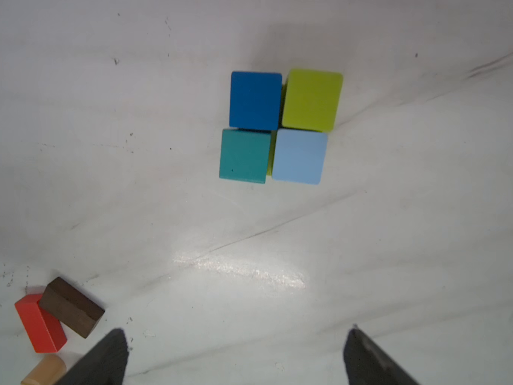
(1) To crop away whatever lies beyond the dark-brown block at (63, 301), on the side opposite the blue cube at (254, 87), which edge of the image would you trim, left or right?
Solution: Left
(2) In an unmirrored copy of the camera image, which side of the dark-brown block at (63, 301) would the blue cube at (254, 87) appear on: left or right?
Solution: Right
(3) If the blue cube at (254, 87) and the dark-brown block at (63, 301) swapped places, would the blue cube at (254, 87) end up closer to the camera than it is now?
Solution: No
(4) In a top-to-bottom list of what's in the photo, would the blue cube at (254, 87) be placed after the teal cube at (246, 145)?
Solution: No
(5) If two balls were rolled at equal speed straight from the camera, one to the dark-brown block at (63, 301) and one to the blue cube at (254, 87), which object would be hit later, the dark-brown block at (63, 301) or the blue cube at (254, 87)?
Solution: The dark-brown block
